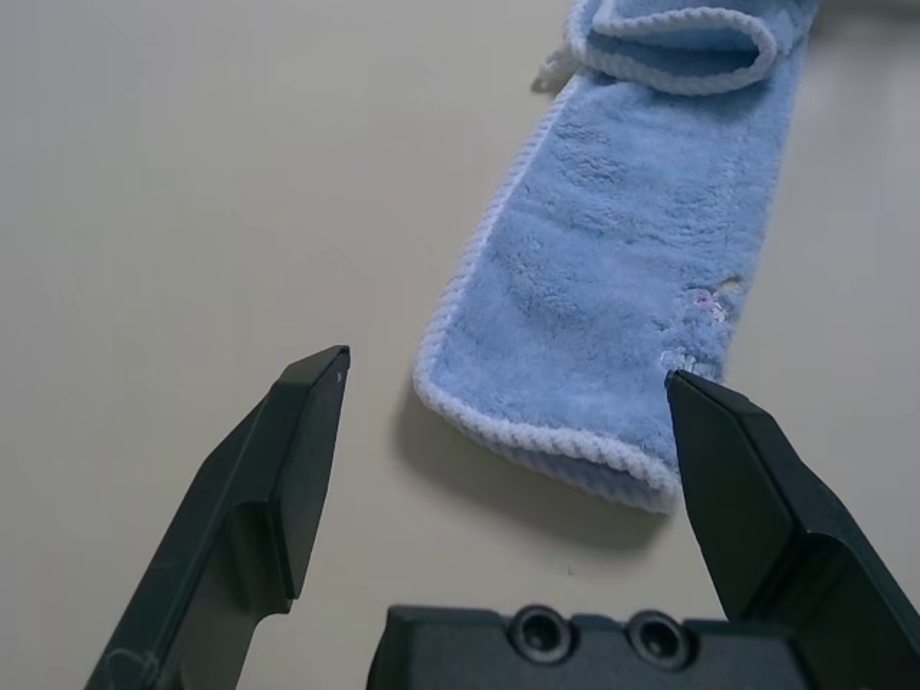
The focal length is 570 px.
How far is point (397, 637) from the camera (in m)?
0.064
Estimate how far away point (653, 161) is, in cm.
25.7
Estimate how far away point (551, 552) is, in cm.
19.0
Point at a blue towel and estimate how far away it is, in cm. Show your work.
Position in the image: (608, 265)
Opposite edges: (507, 177), (755, 265)
Apparent span = sqrt((755 - 507)^2 + (265 - 177)^2) = 263 px
True span ≈ 11.4 cm
Distance from the camera = focal length * true span / apparent span = 570 * 11.4 / 263 = 24.7 cm
